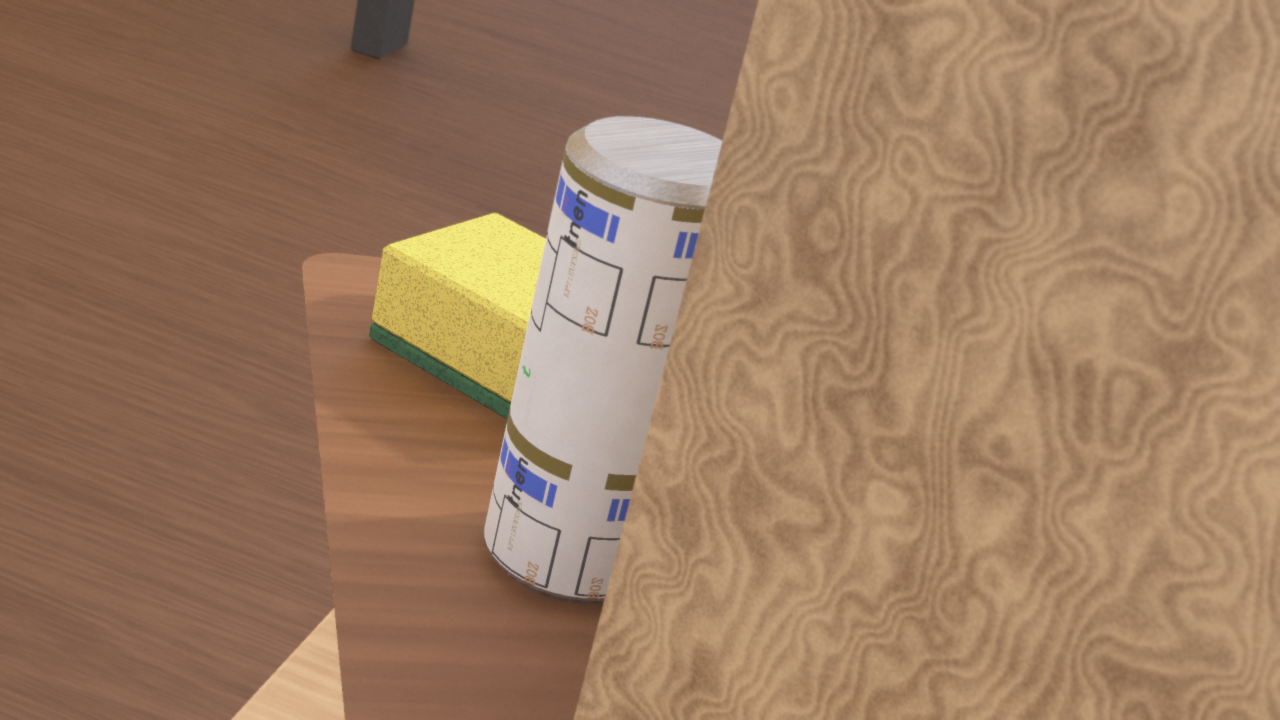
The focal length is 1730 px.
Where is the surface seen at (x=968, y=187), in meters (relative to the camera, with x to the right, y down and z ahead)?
(0.053, -0.028, 0.279)

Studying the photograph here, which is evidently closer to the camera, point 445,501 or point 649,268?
point 649,268

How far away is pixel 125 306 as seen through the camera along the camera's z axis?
6.893ft

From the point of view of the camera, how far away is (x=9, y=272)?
6.929 feet

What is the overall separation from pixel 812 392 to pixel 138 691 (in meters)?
1.32

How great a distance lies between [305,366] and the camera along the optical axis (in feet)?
6.79

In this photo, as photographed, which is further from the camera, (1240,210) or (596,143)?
(596,143)

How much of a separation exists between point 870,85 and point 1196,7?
61mm

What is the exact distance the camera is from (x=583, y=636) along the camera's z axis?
1.604 ft

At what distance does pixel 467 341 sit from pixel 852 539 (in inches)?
11.61

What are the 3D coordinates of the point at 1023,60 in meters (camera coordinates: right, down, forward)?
(0.059, -0.046, 0.267)

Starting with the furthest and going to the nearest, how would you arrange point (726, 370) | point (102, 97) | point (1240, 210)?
point (102, 97) → point (726, 370) → point (1240, 210)

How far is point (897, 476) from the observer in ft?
0.98

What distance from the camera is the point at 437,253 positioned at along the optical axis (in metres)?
0.60

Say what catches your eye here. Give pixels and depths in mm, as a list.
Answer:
- can [596, 350]: 461 mm

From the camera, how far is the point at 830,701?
32.1 centimetres

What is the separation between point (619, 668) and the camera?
14.38 inches

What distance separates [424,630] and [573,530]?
0.05 meters
